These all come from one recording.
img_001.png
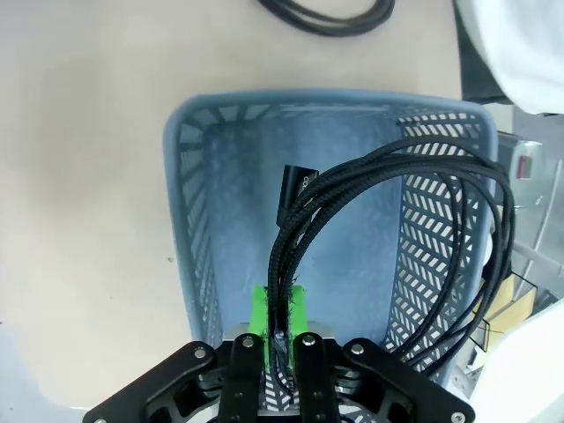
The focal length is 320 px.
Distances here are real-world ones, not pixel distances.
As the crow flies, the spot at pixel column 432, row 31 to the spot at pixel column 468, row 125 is 0.159 m.
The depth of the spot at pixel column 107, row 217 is 0.278 m.
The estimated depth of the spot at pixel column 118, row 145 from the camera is 0.262 m.
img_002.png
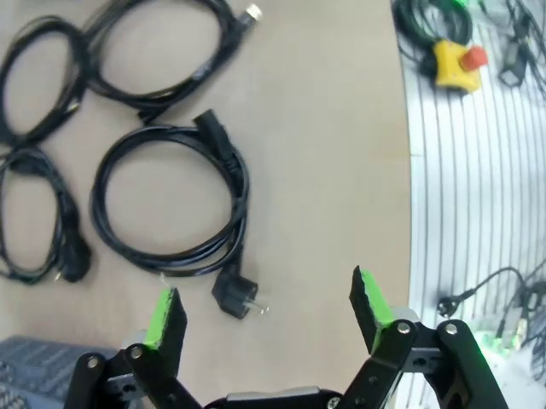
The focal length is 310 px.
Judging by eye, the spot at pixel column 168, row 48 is 0.288 m from the camera.
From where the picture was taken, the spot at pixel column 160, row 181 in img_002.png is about 0.288 m away.
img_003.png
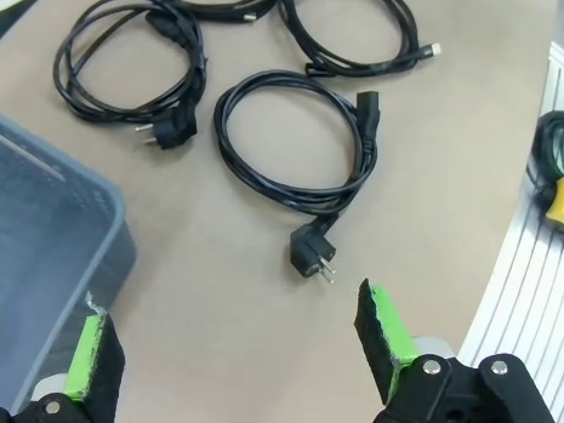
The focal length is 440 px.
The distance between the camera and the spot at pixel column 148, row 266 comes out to 0.371 m.
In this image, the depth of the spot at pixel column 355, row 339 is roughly 0.383 m.
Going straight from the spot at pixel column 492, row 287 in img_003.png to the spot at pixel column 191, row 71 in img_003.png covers 0.487 m.
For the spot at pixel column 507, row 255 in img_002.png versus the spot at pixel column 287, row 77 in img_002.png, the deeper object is the spot at pixel column 507, row 255 in img_002.png.
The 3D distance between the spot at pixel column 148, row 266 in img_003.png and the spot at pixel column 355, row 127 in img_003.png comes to 0.233 m.
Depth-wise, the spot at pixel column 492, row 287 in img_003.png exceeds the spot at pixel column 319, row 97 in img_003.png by 0.128 m.
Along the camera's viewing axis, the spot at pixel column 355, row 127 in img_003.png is 0.420 m out.
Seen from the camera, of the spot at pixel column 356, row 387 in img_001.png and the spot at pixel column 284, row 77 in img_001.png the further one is the spot at pixel column 284, row 77 in img_001.png.
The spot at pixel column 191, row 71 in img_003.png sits 0.408 m from the camera.
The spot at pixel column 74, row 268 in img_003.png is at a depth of 0.357 m.
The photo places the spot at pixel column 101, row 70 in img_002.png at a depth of 0.283 m.
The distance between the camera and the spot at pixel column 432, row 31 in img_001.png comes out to 0.282 m.
